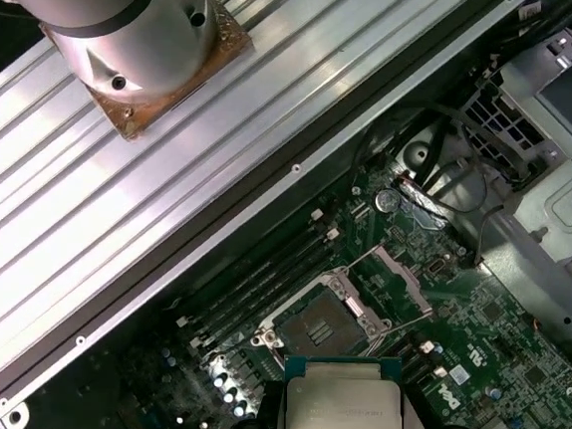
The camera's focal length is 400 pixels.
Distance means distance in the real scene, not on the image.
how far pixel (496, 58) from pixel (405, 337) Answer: 22.3 cm
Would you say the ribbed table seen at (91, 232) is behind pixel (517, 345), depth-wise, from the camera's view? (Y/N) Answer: Y
